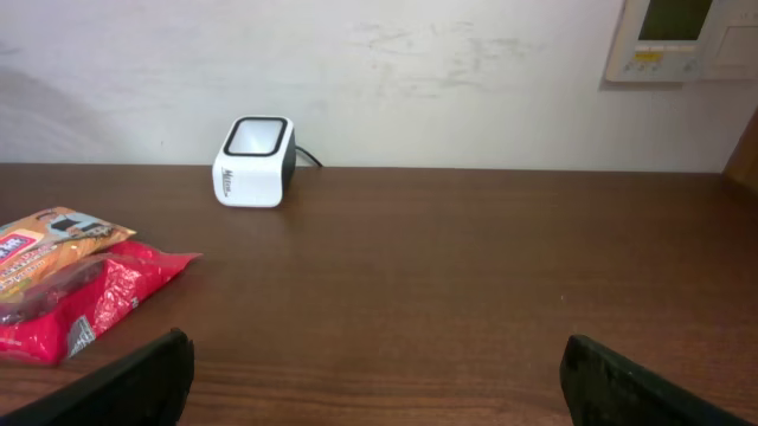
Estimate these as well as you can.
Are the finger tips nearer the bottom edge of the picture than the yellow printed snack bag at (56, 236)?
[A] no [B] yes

[B]

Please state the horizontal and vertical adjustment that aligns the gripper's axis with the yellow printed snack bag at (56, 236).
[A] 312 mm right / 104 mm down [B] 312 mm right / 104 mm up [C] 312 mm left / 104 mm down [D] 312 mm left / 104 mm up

[C]

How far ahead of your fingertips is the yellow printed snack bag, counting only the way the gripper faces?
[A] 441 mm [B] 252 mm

[B]

